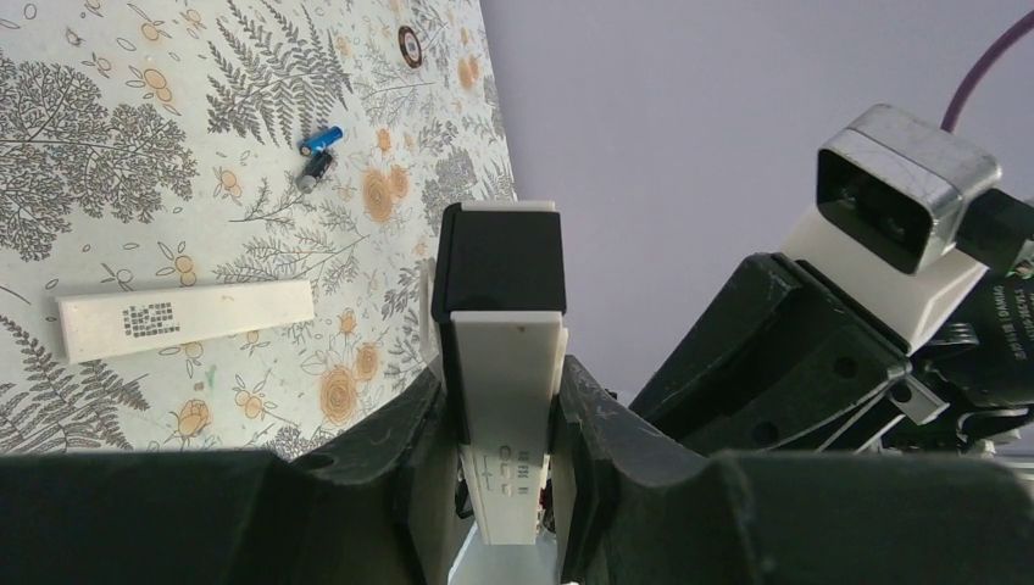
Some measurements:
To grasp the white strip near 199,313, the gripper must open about 27 mm.
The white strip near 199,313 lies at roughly 276 mm from the camera.
